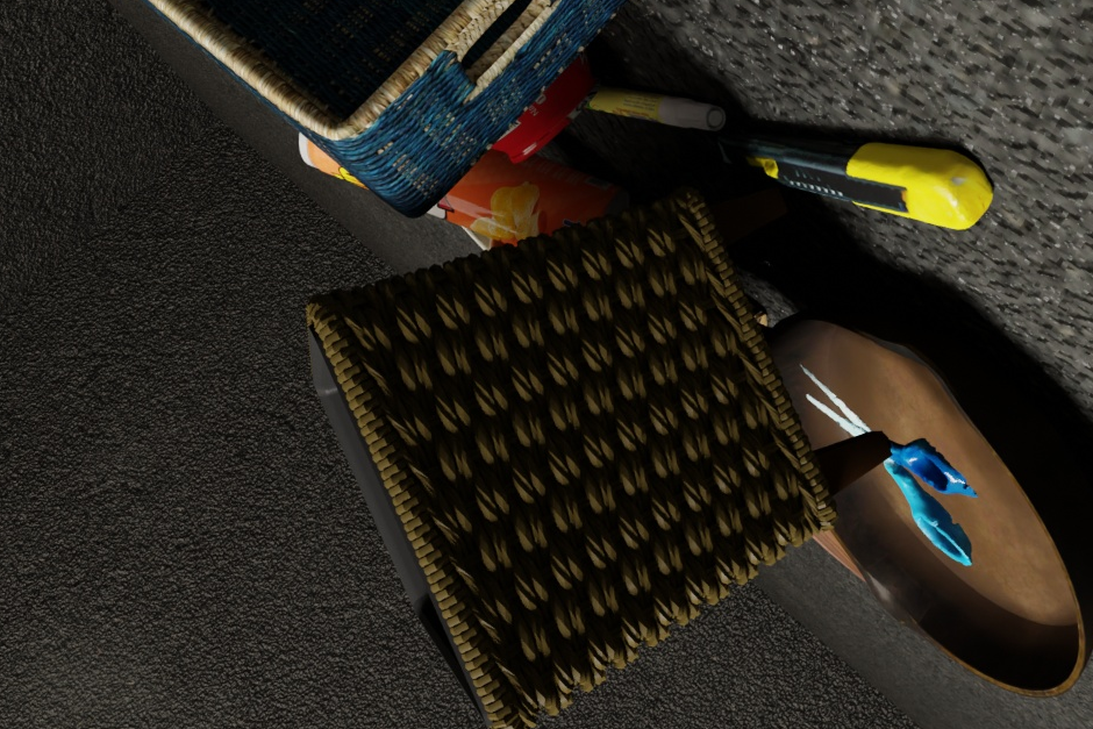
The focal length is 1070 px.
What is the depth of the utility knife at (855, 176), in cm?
44.0
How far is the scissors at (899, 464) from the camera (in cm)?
50.3
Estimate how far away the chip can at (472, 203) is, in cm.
70.8
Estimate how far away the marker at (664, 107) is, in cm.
53.5
